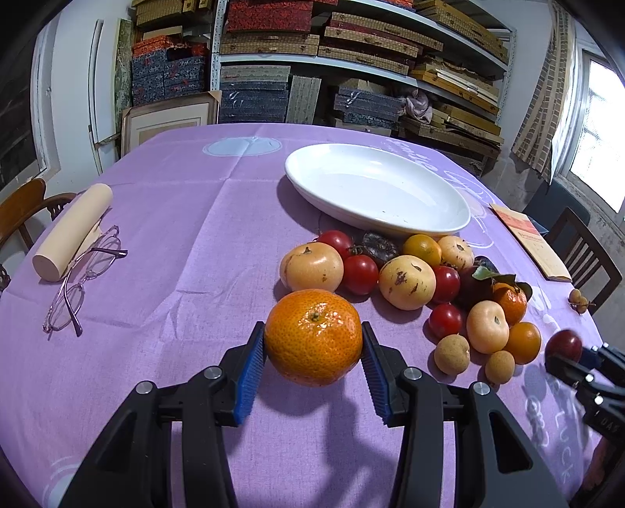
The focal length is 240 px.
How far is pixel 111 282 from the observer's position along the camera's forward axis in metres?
0.159

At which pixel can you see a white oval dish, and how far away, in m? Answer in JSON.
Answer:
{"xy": [377, 187], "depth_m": 0.330}

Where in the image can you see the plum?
(564,344)

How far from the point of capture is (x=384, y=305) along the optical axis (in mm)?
184

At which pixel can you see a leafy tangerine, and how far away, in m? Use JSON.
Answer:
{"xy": [509, 301], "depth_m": 0.159}

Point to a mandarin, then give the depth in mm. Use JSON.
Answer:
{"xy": [313, 337], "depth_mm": 94}

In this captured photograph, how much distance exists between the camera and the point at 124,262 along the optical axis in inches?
6.99

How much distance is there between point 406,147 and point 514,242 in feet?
1.510

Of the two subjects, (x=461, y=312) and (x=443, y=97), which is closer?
(x=461, y=312)

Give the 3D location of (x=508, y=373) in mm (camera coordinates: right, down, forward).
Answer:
(143, 79, 120)

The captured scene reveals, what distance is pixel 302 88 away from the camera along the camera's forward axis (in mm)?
1086

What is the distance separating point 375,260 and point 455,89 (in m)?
1.572

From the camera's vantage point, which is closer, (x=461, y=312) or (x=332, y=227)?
(x=461, y=312)

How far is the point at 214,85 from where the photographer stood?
97.9 centimetres

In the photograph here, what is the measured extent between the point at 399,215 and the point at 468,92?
60.57 inches

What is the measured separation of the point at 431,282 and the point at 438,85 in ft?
4.939

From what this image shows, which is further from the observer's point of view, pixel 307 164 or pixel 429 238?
pixel 307 164

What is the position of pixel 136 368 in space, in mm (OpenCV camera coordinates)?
(-117, 67, 116)

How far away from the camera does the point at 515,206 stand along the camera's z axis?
121.3cm

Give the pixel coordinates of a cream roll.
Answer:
[72, 231]

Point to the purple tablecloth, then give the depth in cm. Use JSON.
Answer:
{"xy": [195, 218], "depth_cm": 23.6}

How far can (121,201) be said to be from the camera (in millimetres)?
253

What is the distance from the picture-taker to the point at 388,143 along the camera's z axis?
61.8cm
